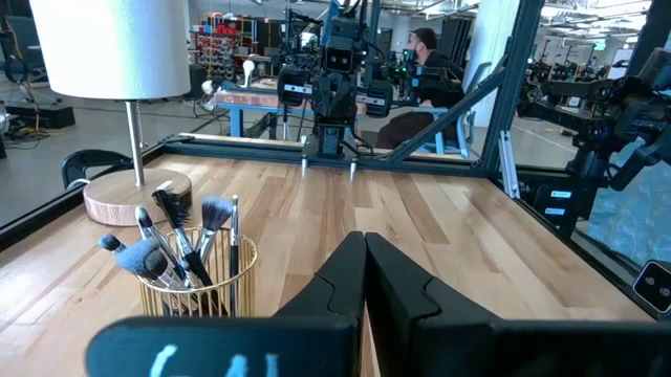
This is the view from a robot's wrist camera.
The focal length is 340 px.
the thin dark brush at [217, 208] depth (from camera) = 25 centimeters
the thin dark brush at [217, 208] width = 2 centimeters
